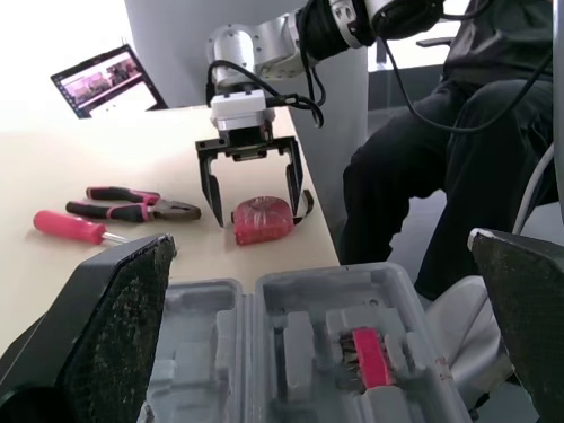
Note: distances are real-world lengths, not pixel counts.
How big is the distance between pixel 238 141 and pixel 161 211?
0.105 m

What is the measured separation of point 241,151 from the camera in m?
0.433

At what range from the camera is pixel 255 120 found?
1.352ft

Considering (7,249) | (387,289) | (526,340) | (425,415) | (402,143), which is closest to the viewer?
(526,340)

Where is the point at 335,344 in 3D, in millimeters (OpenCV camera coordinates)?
(35, 88, 298)

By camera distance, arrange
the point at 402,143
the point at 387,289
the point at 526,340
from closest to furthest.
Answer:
the point at 526,340 → the point at 387,289 → the point at 402,143

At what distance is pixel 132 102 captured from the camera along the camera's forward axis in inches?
41.70

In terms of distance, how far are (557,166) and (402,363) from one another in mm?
152

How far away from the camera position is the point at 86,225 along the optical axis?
43.0cm

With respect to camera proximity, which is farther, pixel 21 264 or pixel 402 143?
pixel 402 143

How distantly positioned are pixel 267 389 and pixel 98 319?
0.217m

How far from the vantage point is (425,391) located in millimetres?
266

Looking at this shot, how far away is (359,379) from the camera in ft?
0.909

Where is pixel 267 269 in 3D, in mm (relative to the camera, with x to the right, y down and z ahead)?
(-12, 48, 377)

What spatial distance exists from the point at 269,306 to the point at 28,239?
26.8 centimetres

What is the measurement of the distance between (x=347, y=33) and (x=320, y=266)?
0.227 m

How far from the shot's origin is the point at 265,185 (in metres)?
0.483

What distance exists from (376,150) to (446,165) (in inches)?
5.68

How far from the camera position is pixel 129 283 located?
0.251 ft

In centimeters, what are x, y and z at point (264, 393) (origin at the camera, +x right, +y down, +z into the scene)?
(-1.0, 10.4, 25.7)

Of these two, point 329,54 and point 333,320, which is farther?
point 329,54

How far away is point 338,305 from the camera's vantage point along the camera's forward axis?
0.327 meters

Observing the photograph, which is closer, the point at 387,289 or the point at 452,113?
the point at 387,289
